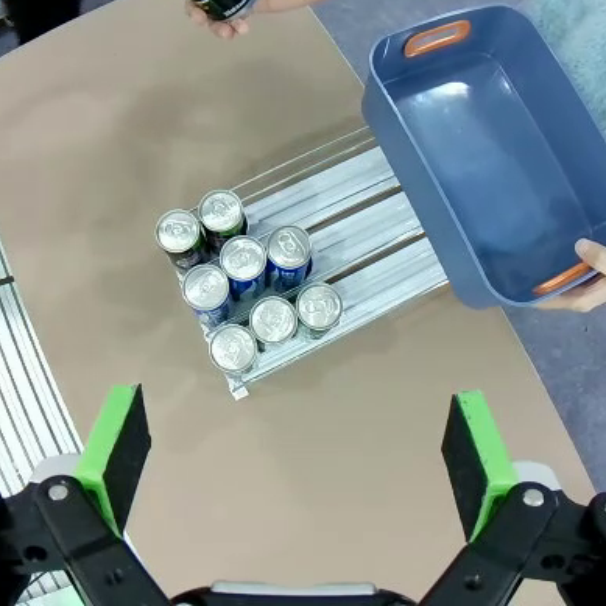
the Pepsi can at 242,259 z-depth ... 0.61 metres.
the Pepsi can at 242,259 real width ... 0.05 metres.
